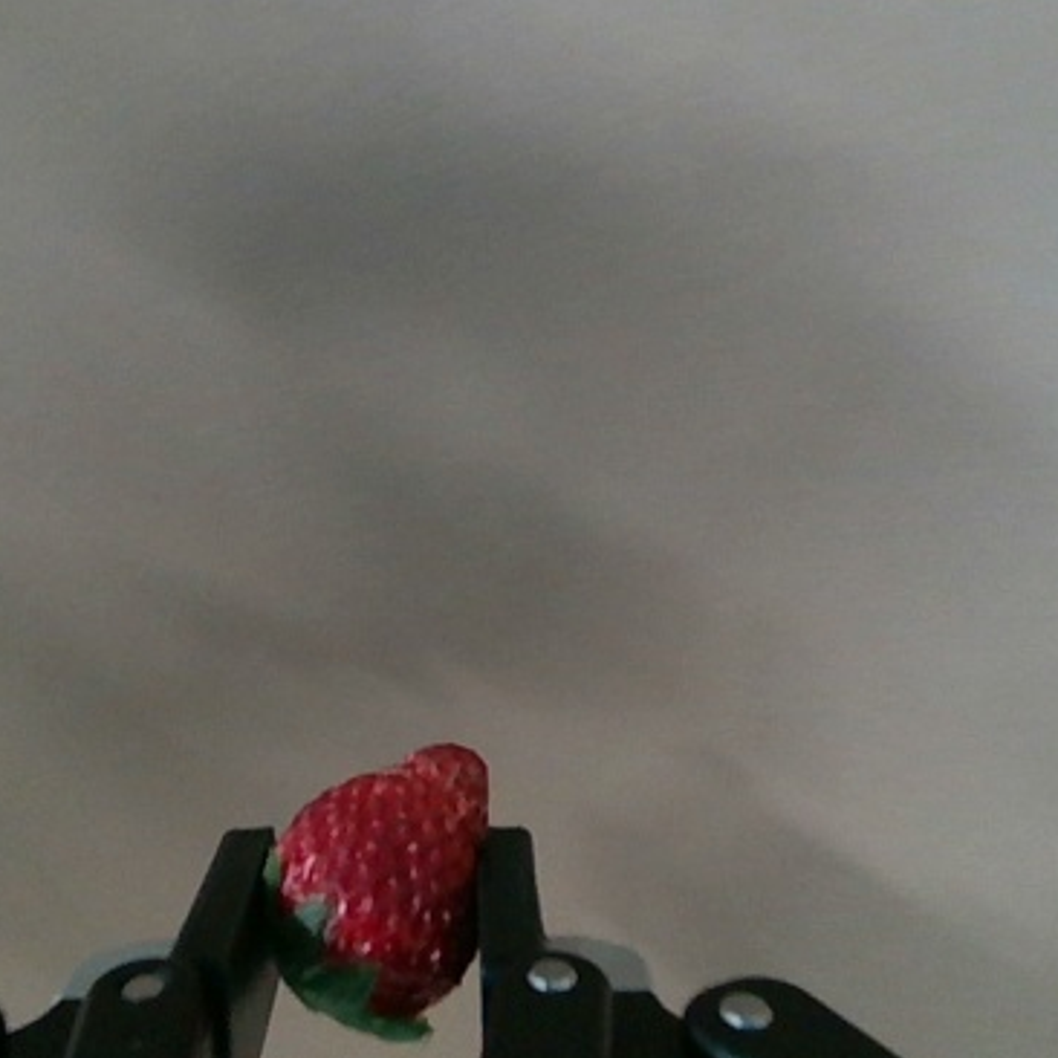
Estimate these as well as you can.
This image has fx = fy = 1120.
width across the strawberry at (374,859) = 26 millimetres.
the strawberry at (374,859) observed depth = 132 millimetres.
